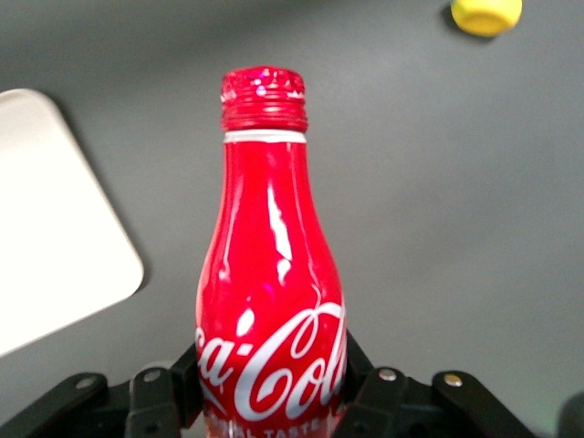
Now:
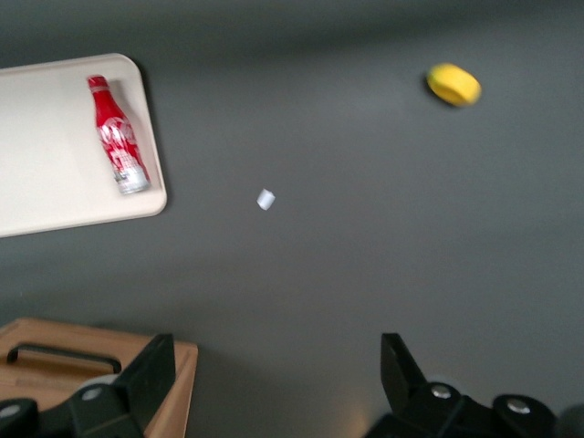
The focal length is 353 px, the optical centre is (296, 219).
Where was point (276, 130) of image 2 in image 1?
hidden
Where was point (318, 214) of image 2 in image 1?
[355, 229]
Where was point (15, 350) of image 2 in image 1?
out of view
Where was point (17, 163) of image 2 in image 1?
out of view
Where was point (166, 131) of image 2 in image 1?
[118, 178]
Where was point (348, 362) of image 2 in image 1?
hidden
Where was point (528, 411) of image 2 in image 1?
on the gripper
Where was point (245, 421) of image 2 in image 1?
out of view
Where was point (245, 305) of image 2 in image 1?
hidden
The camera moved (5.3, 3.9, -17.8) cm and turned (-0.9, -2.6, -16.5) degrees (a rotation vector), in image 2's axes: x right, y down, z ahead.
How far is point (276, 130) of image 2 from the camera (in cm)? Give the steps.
Same point in image 1: hidden, so can't triangulate
Estimated depth ≈ 61.6 cm
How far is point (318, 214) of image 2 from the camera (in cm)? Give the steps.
Same point in image 1: (355, 229)
Lens distortion: small
With the camera's turn undone = (355, 229) rotated by (0.9, 2.6, 16.5) degrees = (367, 242)
Parallax in x = 367 − 318 = 49 px
Pixels from centre = 367 − 296 = 71 px
Depth = (focal length × move right − pixels from centre × move ahead) ÷ parallax = (353 × 5.3 − 71 × (-17.8)) ÷ 49 = (1870.9 − (-1263.8)) ÷ 49 = 3134.7 ÷ 49 = 64.0 cm
